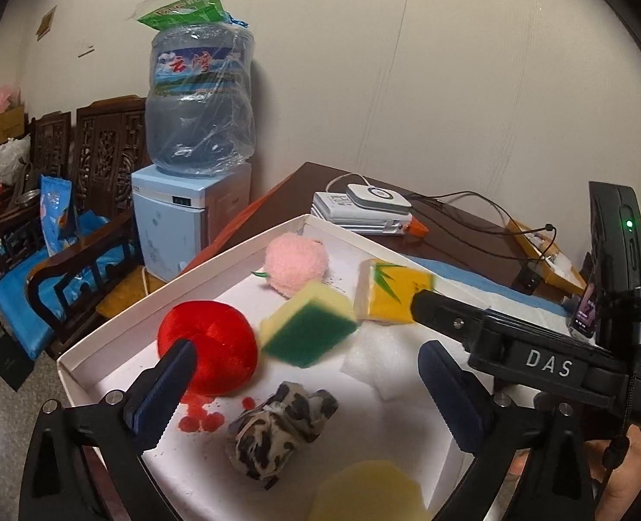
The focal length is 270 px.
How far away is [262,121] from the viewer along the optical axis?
689mm

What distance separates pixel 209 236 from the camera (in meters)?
0.624

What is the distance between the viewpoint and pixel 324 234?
321 millimetres

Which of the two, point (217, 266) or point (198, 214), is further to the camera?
point (198, 214)

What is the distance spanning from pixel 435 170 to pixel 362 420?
0.681m

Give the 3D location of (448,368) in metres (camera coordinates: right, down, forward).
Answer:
(0.047, 0.039, 0.083)

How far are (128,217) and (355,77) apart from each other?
2.489ft

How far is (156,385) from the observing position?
0.068m

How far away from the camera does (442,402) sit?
0.263 feet

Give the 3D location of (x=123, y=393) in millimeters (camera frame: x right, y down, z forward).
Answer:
(-62, 42, 60)

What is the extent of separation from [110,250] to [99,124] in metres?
0.559

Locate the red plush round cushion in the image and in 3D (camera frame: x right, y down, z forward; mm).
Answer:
[211, 347], at (-64, 51, 142)

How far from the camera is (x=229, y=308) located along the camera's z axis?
0.562ft

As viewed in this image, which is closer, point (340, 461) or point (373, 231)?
point (340, 461)

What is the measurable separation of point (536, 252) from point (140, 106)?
125.7 centimetres

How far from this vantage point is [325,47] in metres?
0.542

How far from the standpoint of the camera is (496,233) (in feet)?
1.987
